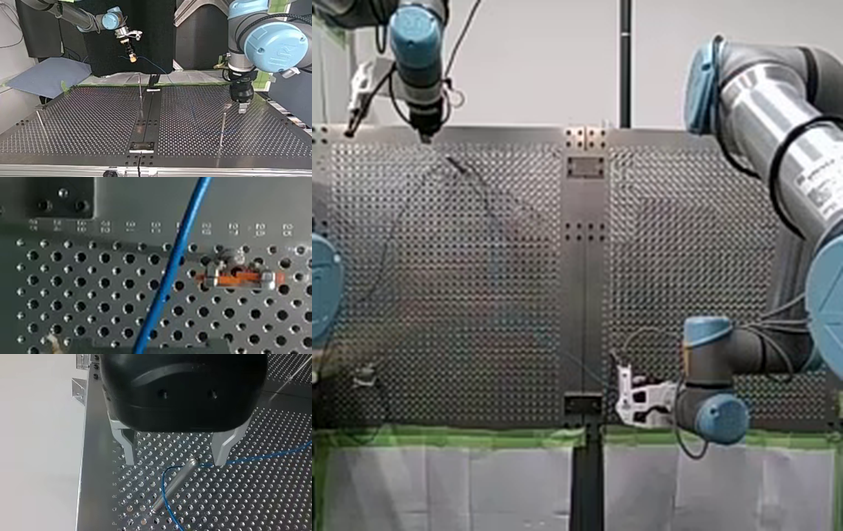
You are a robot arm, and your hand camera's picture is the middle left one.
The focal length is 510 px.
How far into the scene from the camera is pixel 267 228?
15.33 inches

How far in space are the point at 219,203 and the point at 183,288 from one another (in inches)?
2.86

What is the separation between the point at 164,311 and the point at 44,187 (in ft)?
0.445

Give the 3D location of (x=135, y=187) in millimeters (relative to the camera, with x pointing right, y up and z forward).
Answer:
(-16, 60, 399)

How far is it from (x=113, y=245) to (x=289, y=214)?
5.35 inches

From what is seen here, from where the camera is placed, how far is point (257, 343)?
15.60 inches

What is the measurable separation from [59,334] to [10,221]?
0.328 feet

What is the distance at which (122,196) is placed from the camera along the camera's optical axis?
40.1 cm

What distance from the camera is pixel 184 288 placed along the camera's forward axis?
1.310 ft

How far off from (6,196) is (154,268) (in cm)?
13.4

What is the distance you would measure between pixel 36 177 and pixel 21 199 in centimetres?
2.2

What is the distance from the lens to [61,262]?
1.344 ft

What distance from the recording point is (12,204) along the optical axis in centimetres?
41.1

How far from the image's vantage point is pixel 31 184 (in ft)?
1.338

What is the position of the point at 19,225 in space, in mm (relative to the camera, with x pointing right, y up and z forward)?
(-111, 33, 412)

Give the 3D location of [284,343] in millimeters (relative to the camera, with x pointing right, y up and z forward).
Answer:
(100, -61, 396)

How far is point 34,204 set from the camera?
1.330 ft

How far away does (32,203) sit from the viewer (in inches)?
16.00
